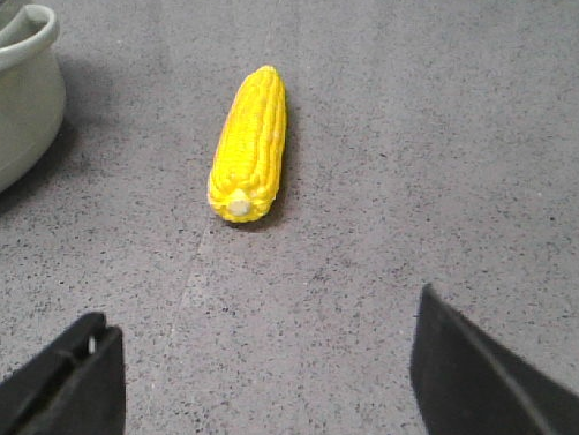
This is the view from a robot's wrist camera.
[INFO] measured depth of the corn: 380 mm
[INFO] width (the corn): 46 mm
